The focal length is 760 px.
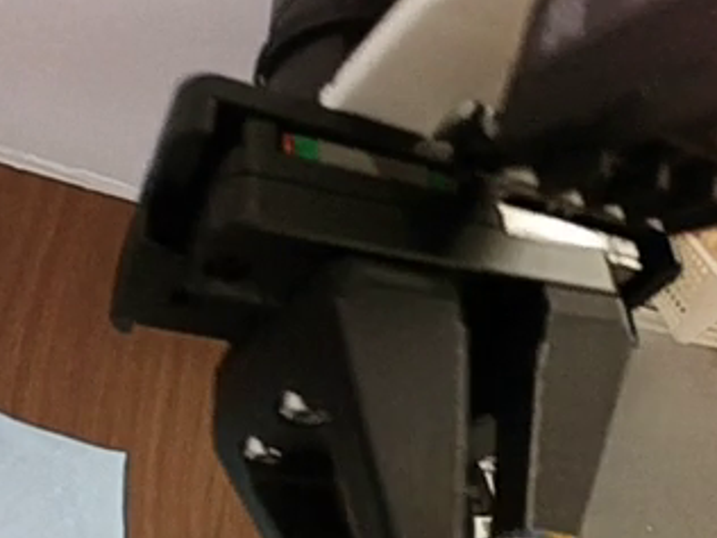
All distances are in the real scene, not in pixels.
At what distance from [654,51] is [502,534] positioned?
69 millimetres

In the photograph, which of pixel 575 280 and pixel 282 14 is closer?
pixel 575 280

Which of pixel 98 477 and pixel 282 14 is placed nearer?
pixel 282 14

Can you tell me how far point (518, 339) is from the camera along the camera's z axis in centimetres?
12.1

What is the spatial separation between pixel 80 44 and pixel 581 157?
0.559 metres

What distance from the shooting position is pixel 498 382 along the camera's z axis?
0.122m

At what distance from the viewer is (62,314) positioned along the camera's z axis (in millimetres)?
476

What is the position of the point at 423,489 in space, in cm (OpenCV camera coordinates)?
(0.8, 3.0, 10.1)

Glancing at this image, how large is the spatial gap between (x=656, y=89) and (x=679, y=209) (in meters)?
0.029

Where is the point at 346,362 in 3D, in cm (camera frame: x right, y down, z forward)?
(-0.2, 1.2, 10.2)

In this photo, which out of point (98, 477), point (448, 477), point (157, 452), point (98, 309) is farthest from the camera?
point (98, 309)

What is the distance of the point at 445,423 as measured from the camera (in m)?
0.104

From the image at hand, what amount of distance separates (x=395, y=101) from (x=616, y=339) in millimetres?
53

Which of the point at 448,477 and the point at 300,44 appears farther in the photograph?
the point at 300,44

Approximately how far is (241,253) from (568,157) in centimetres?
4.7

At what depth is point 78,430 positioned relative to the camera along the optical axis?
1.366 ft

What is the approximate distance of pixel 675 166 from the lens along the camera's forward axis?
86 mm

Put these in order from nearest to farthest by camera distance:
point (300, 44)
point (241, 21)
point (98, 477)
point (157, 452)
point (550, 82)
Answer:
point (550, 82), point (300, 44), point (98, 477), point (157, 452), point (241, 21)

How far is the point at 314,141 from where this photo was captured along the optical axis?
114 millimetres

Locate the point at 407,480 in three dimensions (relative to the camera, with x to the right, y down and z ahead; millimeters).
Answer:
(6, 28, 100)

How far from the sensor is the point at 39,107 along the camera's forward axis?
59.0 centimetres

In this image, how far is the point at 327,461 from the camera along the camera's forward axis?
13.4 centimetres
